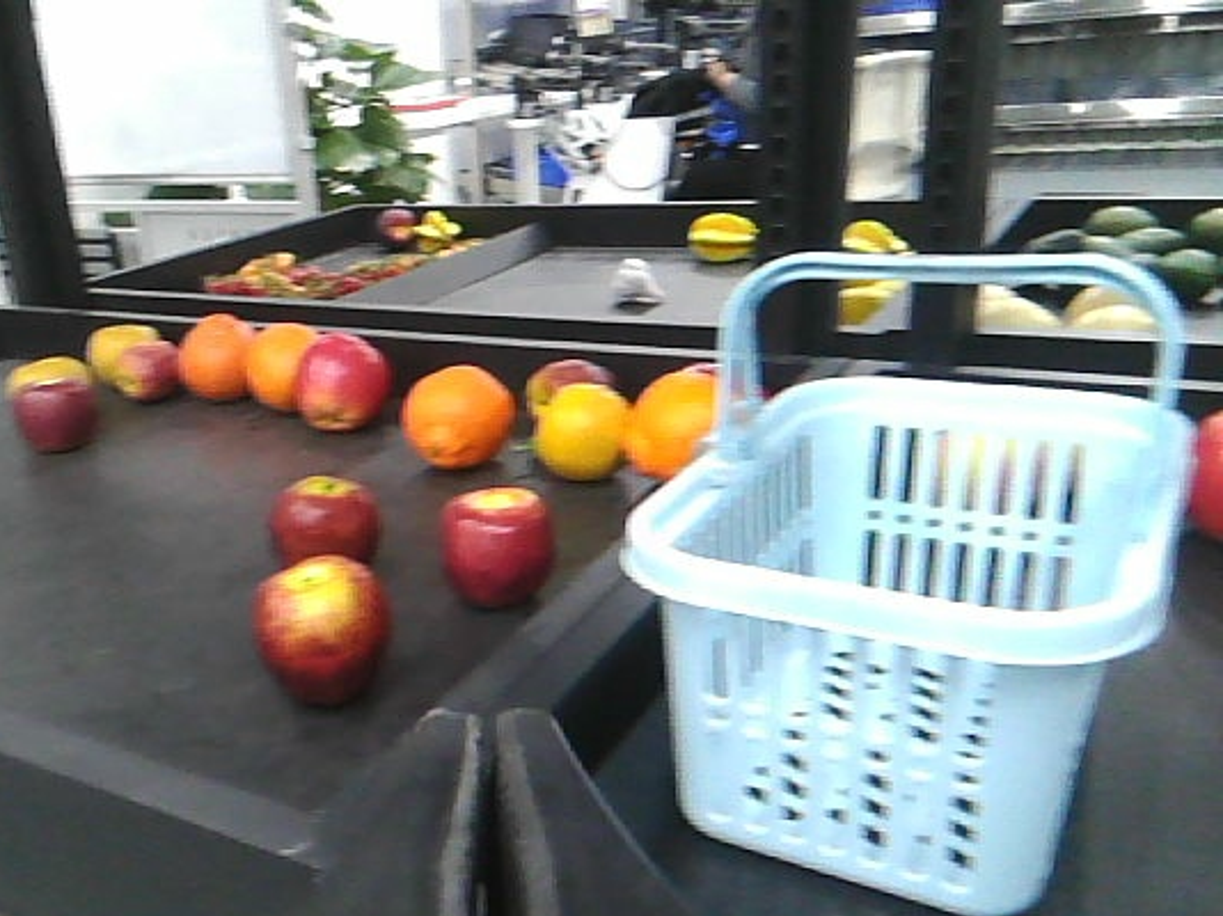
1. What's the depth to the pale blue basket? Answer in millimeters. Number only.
404
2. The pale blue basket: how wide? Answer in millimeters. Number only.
208
